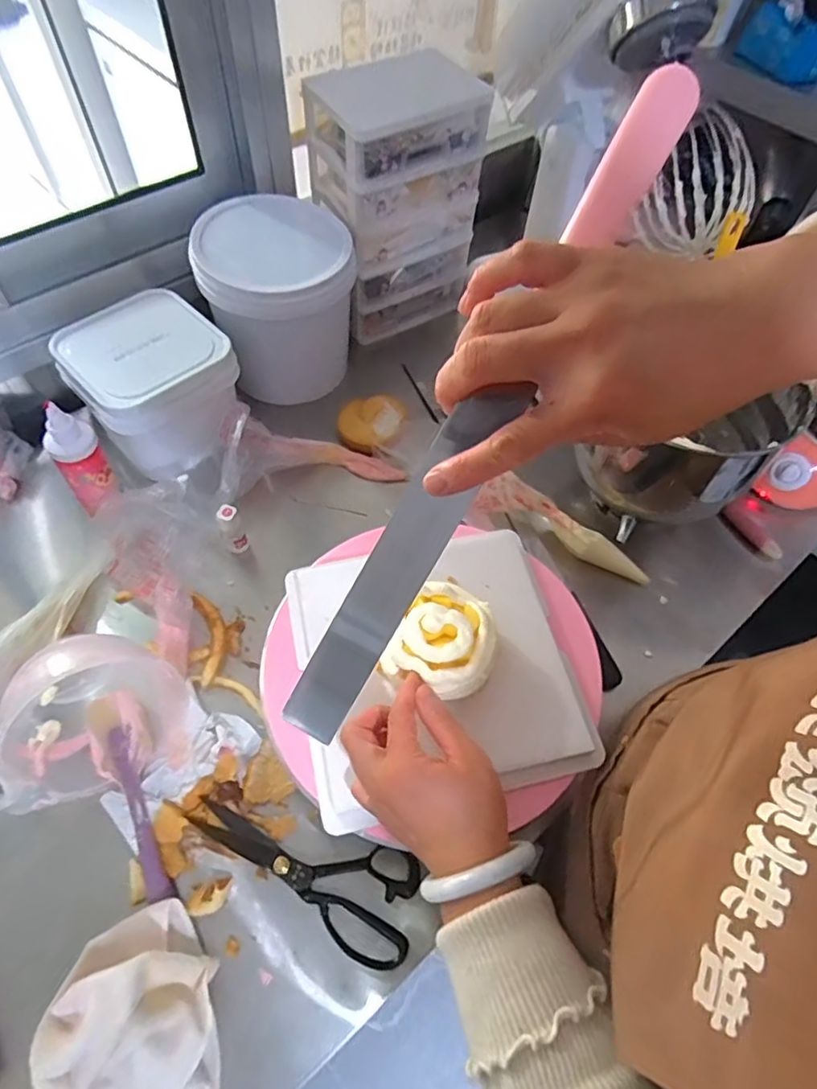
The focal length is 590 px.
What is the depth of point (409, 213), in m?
0.761
